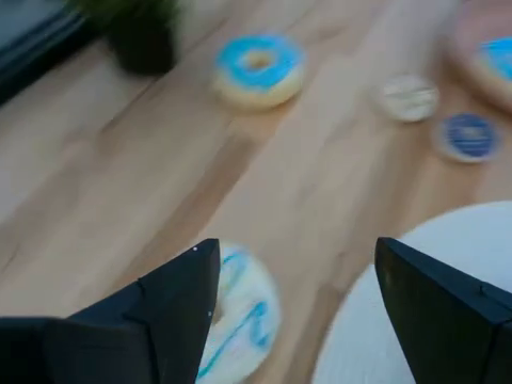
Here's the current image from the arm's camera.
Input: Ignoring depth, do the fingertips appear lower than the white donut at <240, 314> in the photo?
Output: no
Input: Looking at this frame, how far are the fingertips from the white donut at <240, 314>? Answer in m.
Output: approx 0.10 metres
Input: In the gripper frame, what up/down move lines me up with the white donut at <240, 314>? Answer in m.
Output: 0.07 metres down
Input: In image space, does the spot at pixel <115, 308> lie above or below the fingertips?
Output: below
